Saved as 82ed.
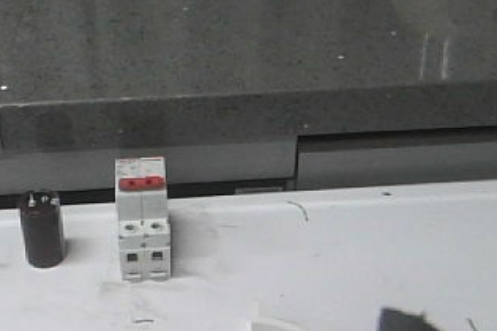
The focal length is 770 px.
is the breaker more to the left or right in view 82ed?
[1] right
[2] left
2

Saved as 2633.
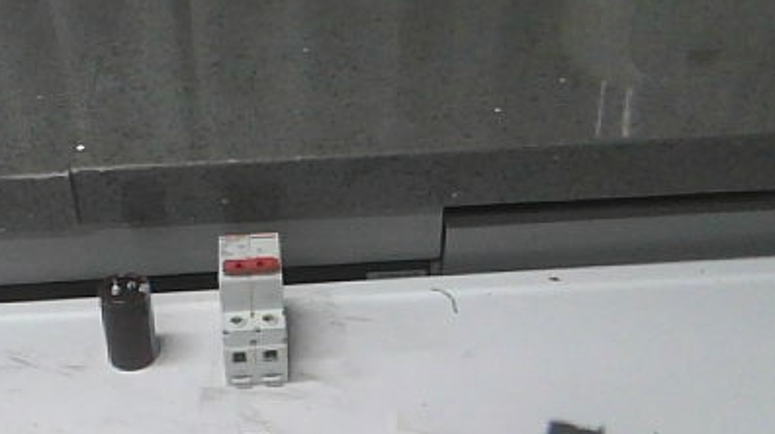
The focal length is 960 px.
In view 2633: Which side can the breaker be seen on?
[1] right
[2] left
2

